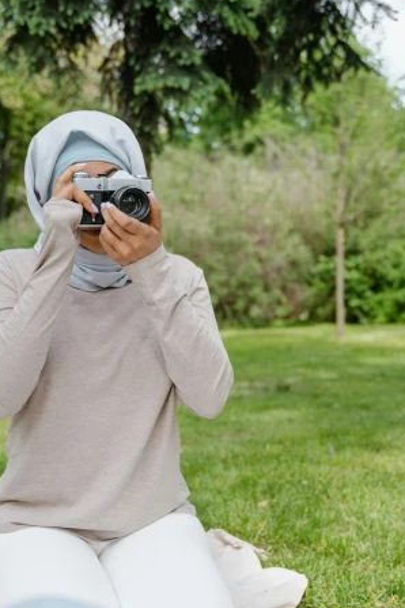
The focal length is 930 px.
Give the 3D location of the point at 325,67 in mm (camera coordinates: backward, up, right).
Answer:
(-7685, 1952, 1015)

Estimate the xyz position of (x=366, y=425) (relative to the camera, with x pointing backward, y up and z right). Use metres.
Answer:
(-7.28, -0.95, 1.28)

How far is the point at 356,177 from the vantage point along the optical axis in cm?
1741

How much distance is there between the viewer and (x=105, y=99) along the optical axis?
401 inches

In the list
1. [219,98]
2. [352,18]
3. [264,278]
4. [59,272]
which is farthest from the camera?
[264,278]

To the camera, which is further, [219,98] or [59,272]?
[219,98]

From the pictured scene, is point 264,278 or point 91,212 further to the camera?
point 264,278

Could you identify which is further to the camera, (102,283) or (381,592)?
(381,592)

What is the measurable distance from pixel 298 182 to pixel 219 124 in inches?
404

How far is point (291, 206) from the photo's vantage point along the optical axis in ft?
69.3

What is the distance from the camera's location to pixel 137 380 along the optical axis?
2.74 m

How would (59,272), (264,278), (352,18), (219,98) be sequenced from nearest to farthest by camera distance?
1. (59,272)
2. (352,18)
3. (219,98)
4. (264,278)

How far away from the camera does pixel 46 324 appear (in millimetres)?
2498

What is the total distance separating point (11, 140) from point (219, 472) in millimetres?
24683

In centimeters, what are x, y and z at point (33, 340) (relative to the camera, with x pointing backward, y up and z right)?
(-250, -10, -46)

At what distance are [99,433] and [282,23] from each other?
5.21 metres

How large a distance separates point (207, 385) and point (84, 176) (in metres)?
0.70

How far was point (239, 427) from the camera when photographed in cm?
752

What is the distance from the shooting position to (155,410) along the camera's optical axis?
8.99 ft

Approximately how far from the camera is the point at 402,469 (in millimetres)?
5576

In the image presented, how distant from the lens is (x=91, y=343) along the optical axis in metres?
2.75

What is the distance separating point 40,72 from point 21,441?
6877 mm

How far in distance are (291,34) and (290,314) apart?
46.0ft
